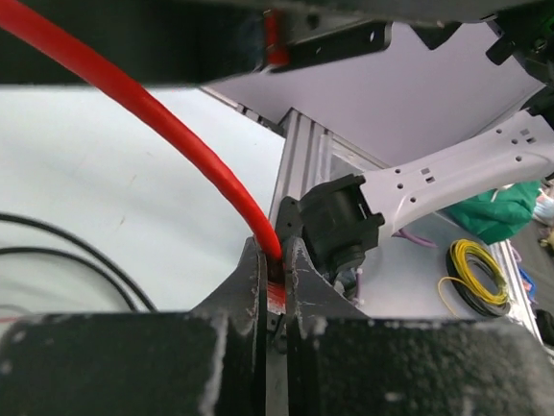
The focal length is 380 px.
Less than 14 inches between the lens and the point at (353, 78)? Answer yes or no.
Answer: no
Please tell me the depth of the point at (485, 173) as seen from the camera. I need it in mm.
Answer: Close to 360 millimeters.
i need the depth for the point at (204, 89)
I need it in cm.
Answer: I'd say 60.6 centimeters.
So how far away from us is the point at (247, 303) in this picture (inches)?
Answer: The point at (247, 303) sits about 3.3 inches away.
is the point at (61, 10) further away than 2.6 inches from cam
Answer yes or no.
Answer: yes
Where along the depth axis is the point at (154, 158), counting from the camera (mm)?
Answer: Maybe 467 millimeters.
